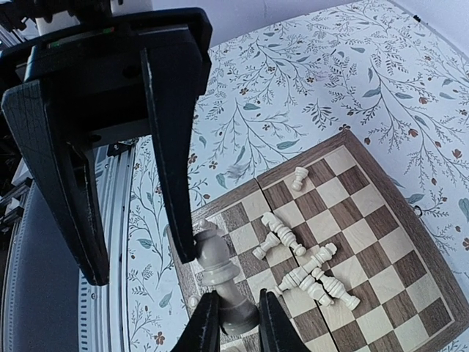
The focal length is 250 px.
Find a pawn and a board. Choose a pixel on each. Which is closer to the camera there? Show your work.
Pawn: at (302, 172), depth ~ 28.7 cm
Board: at (388, 263), depth ~ 21.3 cm
Compare the depths: 21.3 < 28.7
Closer: board
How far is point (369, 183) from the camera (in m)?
0.263
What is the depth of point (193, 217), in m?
0.328
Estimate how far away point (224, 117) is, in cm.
44.0
